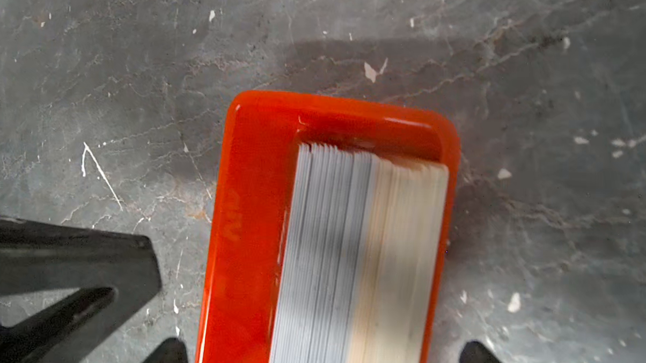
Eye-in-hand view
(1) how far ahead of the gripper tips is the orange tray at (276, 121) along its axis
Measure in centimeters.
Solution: 9.0
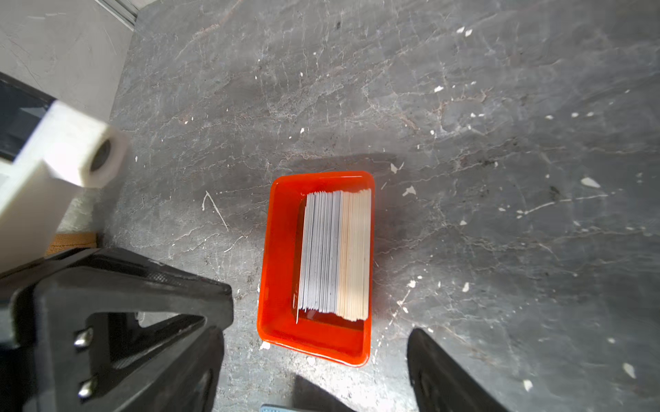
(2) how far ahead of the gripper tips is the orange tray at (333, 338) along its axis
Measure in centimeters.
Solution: 5.9
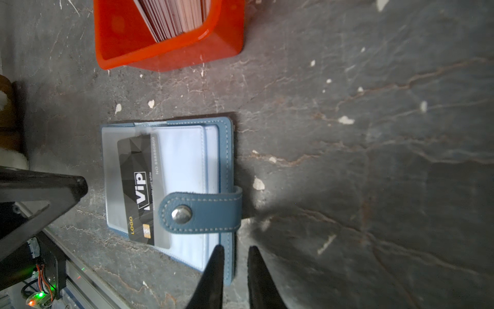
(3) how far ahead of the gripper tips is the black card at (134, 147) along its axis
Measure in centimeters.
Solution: 7.0
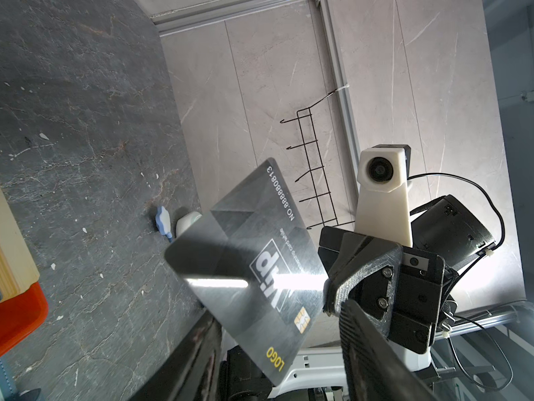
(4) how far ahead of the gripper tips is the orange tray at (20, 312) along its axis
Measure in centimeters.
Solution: 5.4
